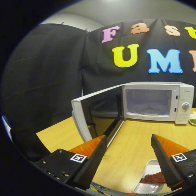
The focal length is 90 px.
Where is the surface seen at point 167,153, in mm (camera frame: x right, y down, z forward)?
(70, 74, 58)

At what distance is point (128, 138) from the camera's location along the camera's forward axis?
0.345 m

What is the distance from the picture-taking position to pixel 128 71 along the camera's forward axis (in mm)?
843

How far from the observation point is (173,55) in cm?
51.4

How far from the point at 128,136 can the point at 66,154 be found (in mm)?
356

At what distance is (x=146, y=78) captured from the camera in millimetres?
745

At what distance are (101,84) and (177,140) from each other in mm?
940

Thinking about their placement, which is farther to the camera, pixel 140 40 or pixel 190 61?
pixel 140 40

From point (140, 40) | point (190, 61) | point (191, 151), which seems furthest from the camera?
point (140, 40)

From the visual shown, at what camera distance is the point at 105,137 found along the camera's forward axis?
0.137 meters

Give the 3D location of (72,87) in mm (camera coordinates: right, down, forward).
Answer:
(-310, -131, 1020)

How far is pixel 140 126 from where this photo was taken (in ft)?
1.338

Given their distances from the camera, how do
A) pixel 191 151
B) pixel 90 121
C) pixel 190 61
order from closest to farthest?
pixel 191 151 → pixel 90 121 → pixel 190 61

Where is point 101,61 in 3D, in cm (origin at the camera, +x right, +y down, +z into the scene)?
(1.5, -49.0, 97.8)

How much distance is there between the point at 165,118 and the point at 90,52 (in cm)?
114.4

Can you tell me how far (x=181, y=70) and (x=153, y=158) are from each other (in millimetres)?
845

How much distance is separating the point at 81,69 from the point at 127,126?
966 millimetres

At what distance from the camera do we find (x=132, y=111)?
19.71 inches

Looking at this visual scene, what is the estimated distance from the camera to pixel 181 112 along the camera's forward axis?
0.907 ft

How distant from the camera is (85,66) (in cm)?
106.8

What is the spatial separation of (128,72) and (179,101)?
0.659 meters

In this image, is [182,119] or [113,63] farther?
[113,63]
